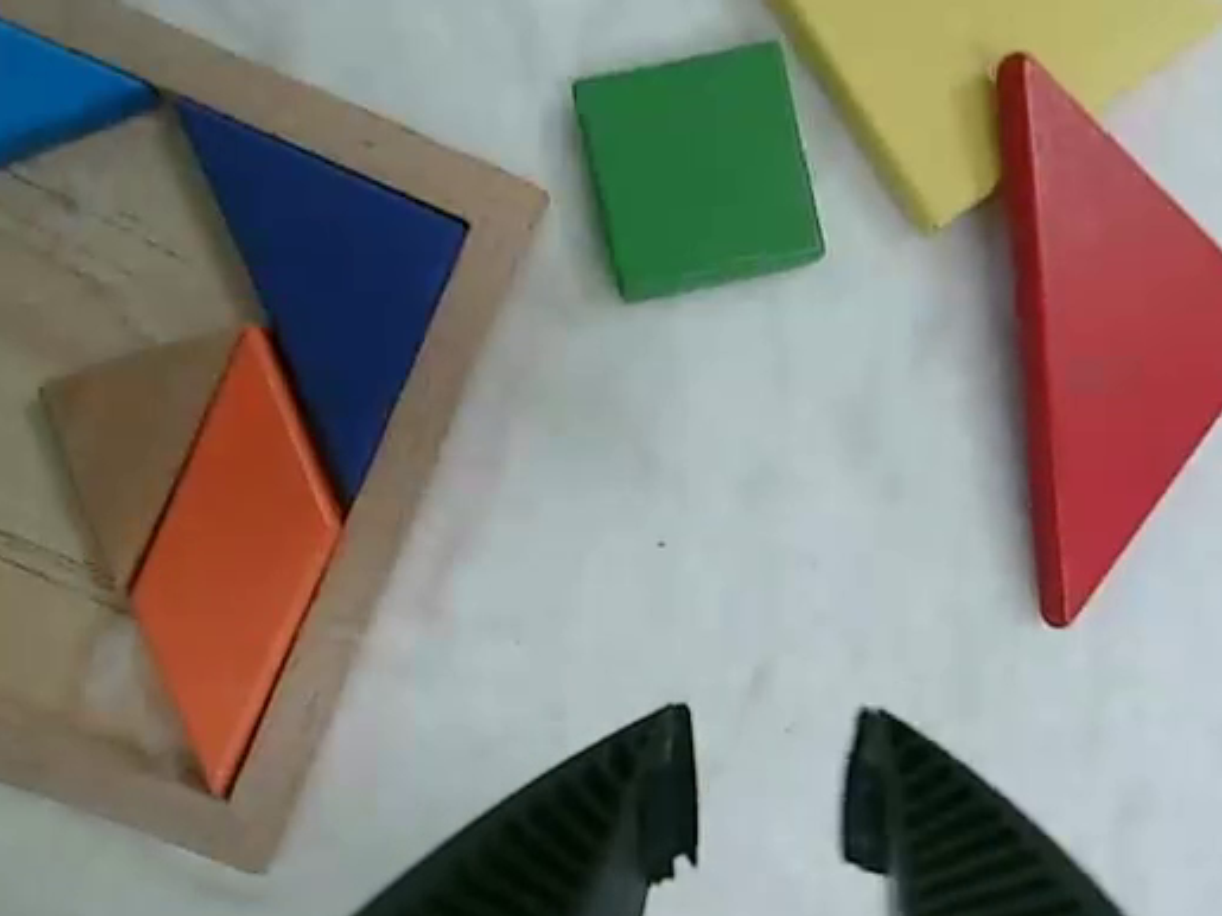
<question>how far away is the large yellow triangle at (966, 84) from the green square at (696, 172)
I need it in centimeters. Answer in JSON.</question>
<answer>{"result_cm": 4.9}</answer>
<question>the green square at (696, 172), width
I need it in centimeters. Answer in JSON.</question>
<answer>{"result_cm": 3.5}</answer>
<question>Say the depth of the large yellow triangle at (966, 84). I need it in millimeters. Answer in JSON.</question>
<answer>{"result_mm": 182}</answer>
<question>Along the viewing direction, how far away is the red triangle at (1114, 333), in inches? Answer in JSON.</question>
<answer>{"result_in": 7.3}</answer>
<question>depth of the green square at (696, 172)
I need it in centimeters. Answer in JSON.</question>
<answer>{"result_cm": 17.7}</answer>
